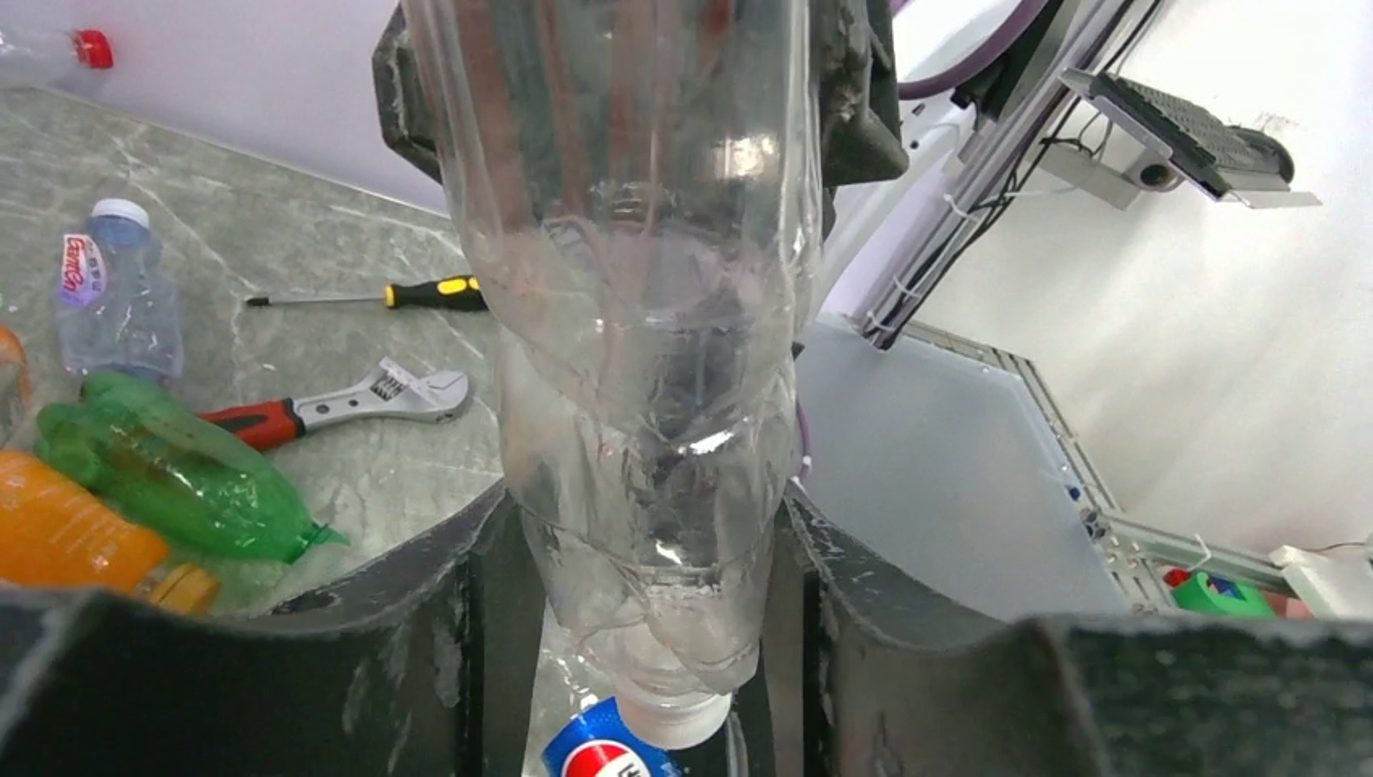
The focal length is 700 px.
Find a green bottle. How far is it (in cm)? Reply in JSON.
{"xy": [178, 473], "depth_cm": 36.7}
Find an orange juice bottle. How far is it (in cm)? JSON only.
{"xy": [68, 543], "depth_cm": 31.7}
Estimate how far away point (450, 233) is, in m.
0.692
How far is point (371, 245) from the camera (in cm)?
63.3
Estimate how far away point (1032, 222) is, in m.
0.942
